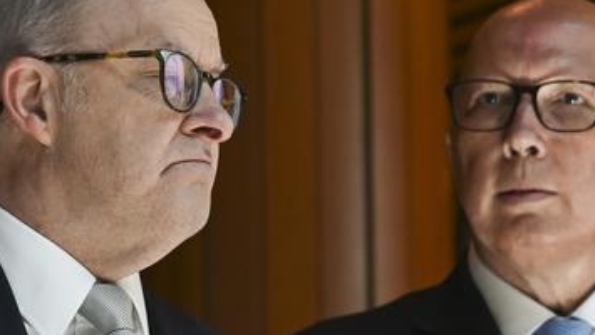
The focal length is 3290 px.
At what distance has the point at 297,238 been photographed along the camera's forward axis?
21.8ft

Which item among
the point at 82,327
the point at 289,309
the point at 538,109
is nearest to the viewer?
the point at 82,327

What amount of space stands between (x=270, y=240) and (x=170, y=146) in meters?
2.99

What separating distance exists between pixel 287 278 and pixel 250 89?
1.27 feet

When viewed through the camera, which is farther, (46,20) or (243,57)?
(243,57)

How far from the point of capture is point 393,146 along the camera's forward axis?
6.78 metres

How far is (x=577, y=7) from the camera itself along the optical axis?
472 cm

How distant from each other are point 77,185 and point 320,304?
301 cm

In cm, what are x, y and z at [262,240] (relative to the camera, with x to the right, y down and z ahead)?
(-7, 15, 664)

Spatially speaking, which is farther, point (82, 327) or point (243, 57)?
point (243, 57)

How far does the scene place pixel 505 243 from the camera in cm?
445

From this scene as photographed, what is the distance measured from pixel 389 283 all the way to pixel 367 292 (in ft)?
0.16

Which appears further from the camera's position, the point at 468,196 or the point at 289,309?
the point at 289,309

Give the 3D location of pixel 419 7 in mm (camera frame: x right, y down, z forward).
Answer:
(259, -338, 6961)

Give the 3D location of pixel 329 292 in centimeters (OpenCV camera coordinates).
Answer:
(6, 25, 665)

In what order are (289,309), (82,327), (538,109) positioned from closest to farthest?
1. (82,327)
2. (538,109)
3. (289,309)

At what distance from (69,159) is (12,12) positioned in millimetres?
186

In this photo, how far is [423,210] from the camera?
6.99 m

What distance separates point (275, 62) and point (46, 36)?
296cm

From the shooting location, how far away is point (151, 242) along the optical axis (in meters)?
3.67

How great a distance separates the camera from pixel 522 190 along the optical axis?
14.6ft

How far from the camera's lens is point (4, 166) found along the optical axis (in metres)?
3.68

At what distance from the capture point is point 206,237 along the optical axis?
6.75 meters
